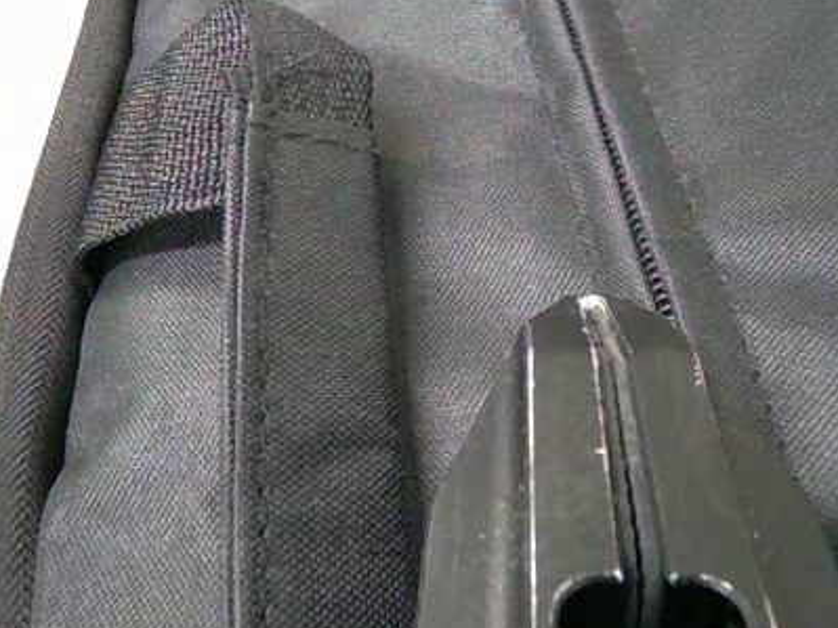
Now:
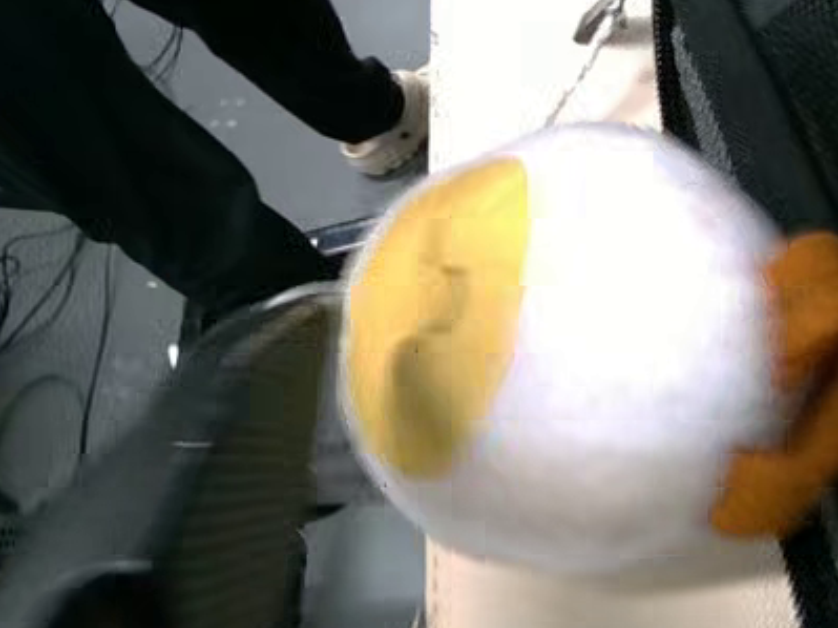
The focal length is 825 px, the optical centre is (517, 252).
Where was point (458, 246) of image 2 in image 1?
out of view
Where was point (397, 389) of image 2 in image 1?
out of view
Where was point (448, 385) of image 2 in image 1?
out of view
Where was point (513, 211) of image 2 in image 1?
out of view
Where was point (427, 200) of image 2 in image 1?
out of view
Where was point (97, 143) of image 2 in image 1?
out of view
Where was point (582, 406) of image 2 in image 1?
out of view
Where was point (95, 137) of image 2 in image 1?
out of view
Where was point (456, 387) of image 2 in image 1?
out of view
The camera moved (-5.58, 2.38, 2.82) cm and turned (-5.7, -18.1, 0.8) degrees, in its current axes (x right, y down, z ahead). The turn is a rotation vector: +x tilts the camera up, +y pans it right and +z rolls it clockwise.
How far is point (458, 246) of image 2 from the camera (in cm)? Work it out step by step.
Same point in image 1: out of view, so can't triangulate
Depth by eye ≈ 10.4 cm
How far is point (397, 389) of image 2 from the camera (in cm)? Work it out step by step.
Same point in image 1: out of view, so can't triangulate
Depth by eye ≈ 10.2 cm
